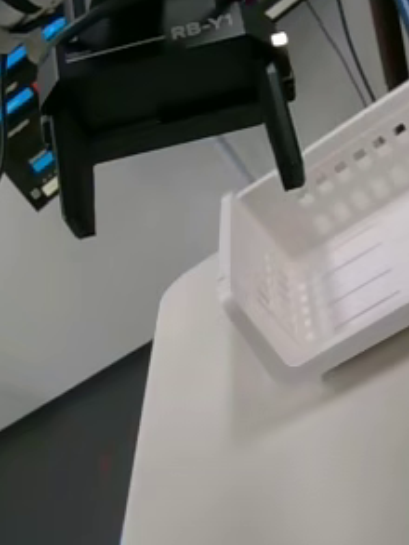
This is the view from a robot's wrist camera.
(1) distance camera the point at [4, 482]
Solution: The camera sees the point at [4, 482] at a depth of 284 centimetres.
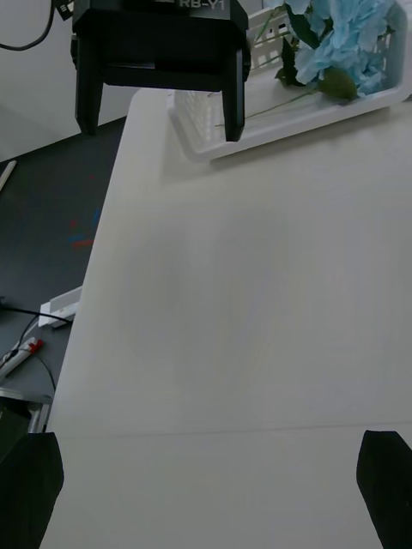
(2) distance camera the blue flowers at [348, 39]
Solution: The camera sees the blue flowers at [348, 39] at a depth of 47 centimetres.
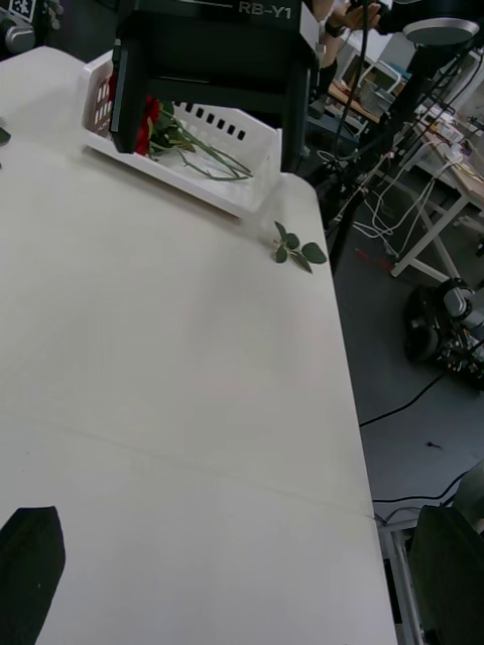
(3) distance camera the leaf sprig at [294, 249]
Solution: The camera sees the leaf sprig at [294, 249] at a depth of 78 centimetres.
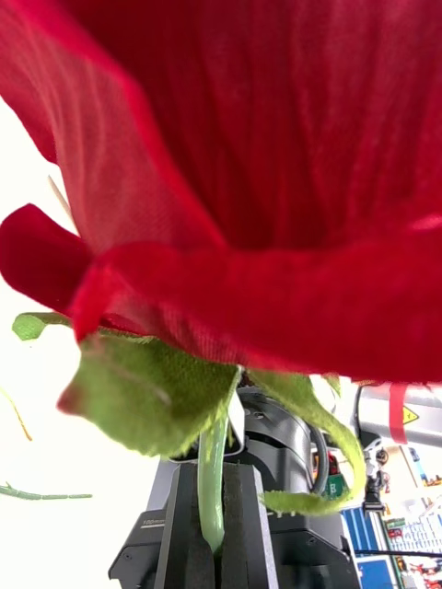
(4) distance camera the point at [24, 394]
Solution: The camera sees the point at [24, 394] at a depth of 43 centimetres.
